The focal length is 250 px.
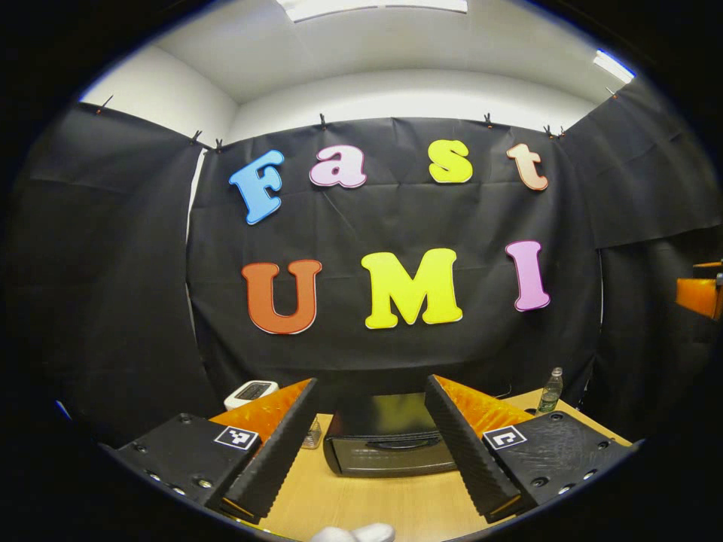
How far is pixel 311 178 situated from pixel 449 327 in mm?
777

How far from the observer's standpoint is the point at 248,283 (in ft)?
2.59

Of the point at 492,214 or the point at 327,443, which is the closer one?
the point at 327,443

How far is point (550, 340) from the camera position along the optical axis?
662mm

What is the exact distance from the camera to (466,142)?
0.81 metres

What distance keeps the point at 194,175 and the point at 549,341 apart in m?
1.67

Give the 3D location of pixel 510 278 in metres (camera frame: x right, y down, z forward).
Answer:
(0.512, 0.025, 0.716)

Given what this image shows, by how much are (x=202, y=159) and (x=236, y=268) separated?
0.68 m

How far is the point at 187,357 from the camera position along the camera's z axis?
66.8cm

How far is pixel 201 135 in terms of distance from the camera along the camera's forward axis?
0.86 meters

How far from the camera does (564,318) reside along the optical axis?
25.39 inches

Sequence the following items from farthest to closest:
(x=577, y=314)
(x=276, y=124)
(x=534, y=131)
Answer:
(x=276, y=124), (x=534, y=131), (x=577, y=314)

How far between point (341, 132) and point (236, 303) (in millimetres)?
870

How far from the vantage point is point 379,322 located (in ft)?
2.46

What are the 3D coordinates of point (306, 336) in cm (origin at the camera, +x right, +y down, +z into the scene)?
(-18.5, 24.3, 75.4)

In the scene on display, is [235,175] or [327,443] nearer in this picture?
[327,443]

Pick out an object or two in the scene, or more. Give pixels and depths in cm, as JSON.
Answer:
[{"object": "closed electric oven", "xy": [387, 440], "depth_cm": 31.4}]

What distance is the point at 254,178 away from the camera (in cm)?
84.2
